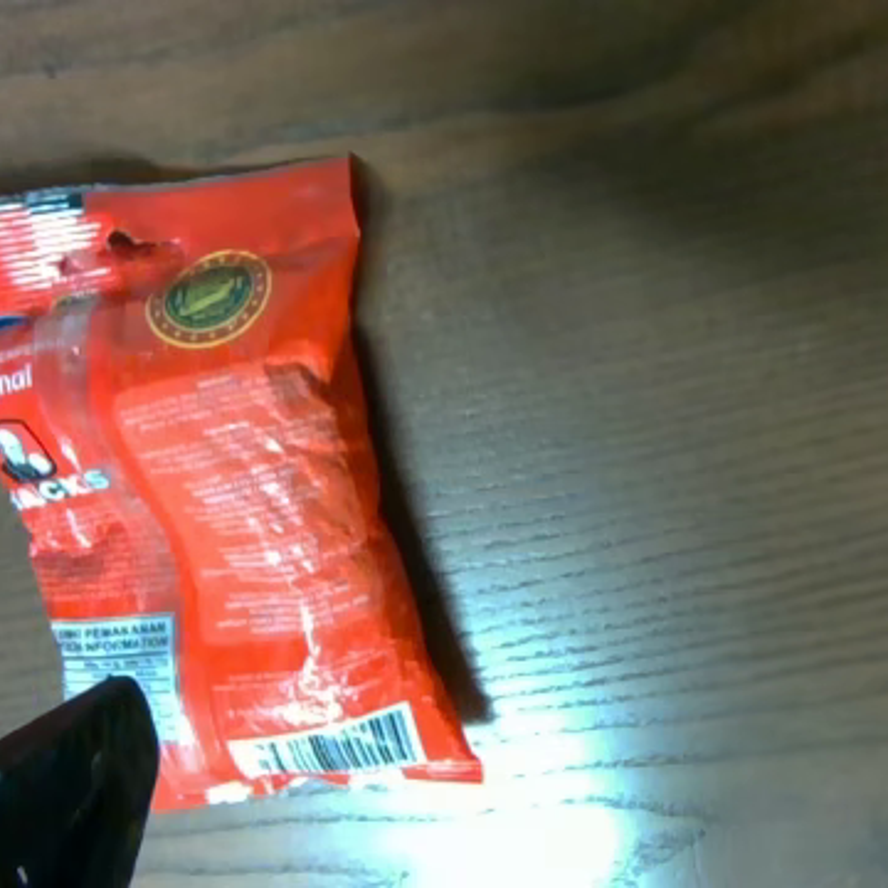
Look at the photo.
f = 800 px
If you scanned the image starting at its left edge, which would you reach last, the printed barcode or the red stick packet at column 127, row 312? Answer: the printed barcode
For a grab at the centre of this view, which way should the robot correct to get the red stick packet at column 127, row 312, left or right? Answer: left
Moving your eyes downward from the top of the picture, which do you hit first: the red stick packet at column 127, row 312 or the printed barcode? Answer: the red stick packet
Which has less clearance from the photo's top edge, the printed barcode or the red stick packet at column 127, row 312? Answer: the red stick packet
